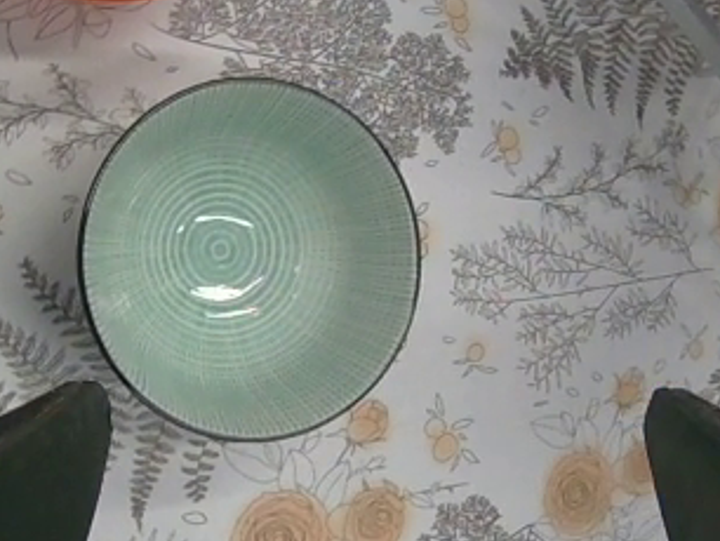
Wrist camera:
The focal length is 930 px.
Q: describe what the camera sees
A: A light green ceramic bowl with a dark rim sits on a white cloth printed with flowers and ferns, with dark gripper fingers at the lower left and right edges.
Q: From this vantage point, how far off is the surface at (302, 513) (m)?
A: 0.355
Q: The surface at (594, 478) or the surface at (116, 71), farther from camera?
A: surface at (594, 478)
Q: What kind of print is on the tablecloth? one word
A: Floral
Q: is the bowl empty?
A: Yes, it's empty.
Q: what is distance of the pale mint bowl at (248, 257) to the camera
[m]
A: 0.330
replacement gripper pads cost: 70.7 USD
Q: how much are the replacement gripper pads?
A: The replacement gripper pads cost 70.7 USD.
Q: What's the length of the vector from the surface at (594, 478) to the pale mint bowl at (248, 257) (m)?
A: 0.201
